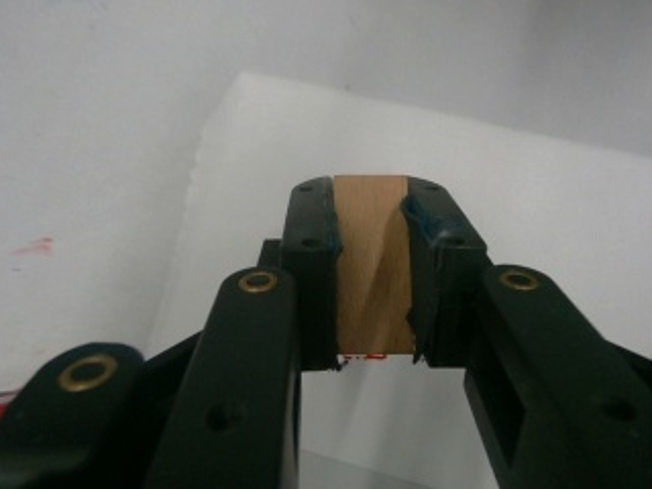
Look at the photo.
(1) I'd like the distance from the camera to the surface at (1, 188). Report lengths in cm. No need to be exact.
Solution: 15 cm
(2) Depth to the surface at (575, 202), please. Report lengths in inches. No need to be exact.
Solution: 5 in
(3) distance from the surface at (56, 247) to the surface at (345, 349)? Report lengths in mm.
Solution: 101 mm
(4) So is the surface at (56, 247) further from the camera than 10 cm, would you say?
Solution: yes
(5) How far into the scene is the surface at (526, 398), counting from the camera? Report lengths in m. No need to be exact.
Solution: 0.06 m
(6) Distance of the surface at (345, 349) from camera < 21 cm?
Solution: yes
